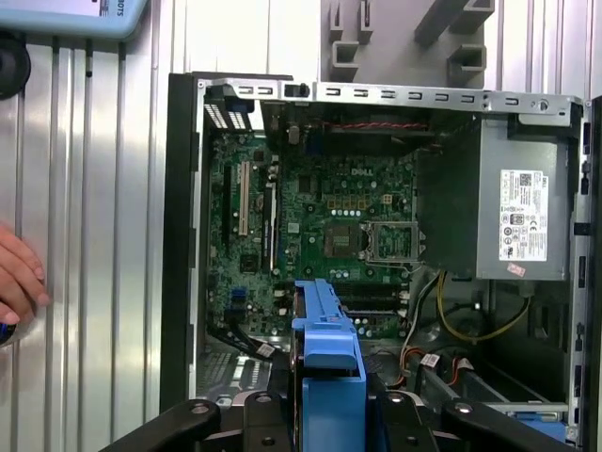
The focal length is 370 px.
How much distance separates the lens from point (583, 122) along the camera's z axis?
1.020 ft

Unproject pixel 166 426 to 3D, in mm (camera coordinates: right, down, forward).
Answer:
(-35, 52, 98)

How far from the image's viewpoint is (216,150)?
446mm

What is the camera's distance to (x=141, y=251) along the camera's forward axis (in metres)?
0.465

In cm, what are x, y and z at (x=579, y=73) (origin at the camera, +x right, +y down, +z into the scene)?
(37.1, -20.6, 48.7)

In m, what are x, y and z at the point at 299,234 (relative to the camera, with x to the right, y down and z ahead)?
(0.001, 0.005, 0.451)

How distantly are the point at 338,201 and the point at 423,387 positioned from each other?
227 millimetres

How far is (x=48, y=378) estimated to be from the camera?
462mm

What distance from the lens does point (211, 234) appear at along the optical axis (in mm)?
446

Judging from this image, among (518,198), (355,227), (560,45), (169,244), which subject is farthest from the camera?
(560,45)

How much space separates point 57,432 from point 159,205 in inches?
12.24

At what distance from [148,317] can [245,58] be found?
34.8cm

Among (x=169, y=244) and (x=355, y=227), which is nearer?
(x=169, y=244)

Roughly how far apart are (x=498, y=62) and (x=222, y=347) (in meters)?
0.506

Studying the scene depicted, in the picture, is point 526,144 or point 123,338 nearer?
point 526,144

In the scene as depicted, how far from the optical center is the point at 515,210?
318mm

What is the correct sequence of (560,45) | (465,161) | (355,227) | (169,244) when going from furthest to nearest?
(560,45), (355,227), (465,161), (169,244)

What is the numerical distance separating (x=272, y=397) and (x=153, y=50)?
48.0 cm

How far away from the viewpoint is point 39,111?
459 millimetres

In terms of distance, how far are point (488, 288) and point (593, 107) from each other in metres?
0.238

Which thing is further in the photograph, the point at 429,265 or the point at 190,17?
the point at 190,17

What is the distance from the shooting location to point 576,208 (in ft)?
1.019

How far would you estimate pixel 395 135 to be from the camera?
1.068 feet
